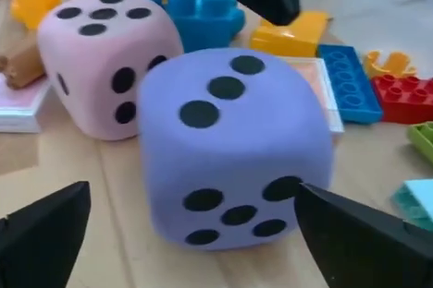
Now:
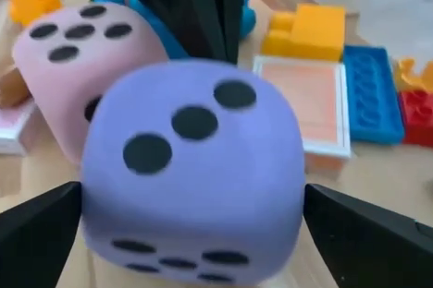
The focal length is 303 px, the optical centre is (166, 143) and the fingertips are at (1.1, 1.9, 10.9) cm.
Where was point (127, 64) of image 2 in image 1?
[150, 40]
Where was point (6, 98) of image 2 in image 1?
[21, 77]
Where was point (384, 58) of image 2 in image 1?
[353, 54]
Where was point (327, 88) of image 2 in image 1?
[312, 78]
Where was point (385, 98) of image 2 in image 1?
[360, 86]
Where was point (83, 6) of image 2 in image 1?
out of view
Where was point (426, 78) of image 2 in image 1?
[391, 65]
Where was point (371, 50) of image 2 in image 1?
[342, 48]
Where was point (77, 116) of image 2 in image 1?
[105, 87]
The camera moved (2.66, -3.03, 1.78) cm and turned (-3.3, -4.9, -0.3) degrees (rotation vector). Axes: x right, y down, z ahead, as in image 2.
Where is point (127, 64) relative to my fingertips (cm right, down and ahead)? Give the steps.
Match in image 1: (150, 40)
Lens distortion: small
Corrected for the turn = (150, 40) rotated by (3.3, 4.9, 0.3) degrees = (176, 20)
Disparity in x = 176 - 127 = 49 px
Pixels from centre = 176 - 166 = 10 px
Depth = (focal length · move right - pixels from centre · move ahead) / disparity = (303 · 2.66 - 10 · 1.78) / 49 = (805.98 - 17.8) / 49 = 788.18 / 49 = 16.1 cm
Right of the camera = (x - centre x) · depth / focal length = (127 - 166) · 16.1 / 303 = -2.1 cm
Down from the camera = (y - centre y) · depth / focal length = (64 - 143) · 16.1 / 303 = -4.2 cm
Offset = (right, down, depth) - fingertips = (-2.1, -4.2, 16.1) - (1.1, 1.9, 10.9) = (-3.2, -6.1, 5.2) cm
Between the fingers? no
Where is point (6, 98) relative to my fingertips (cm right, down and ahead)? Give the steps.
Match in image 1: (21, 77)
Lens distortion: small
Corrected for the turn = (21, 77) rotated by (3.3, 4.9, 0.3) degrees = (50, 61)
Disparity in x = 50 - 6 = 44 px
Pixels from centre = 50 - 166 = -116 px
Depth = (focal length · move right - pixels from centre · move ahead) / disparity = (303 · 2.66 - (-116) · 1.78) / 44 = (805.98 - (-206.48)) / 44 = 1012.46 / 44 = 23.0 cm
Right of the camera = (x - centre x) · depth / focal length = (6 - 166) · 23.0 / 303 = -12.1 cm
Down from the camera = (y - centre y) · depth / focal length = (98 - 143) · 23.0 / 303 = -3.4 cm
Offset = (right, down, depth) - fingertips = (-12.1, -3.4, 23.0) - (1.1, 1.9, 10.9) = (-13.2, -5.3, 12.1) cm
Between the fingers? no
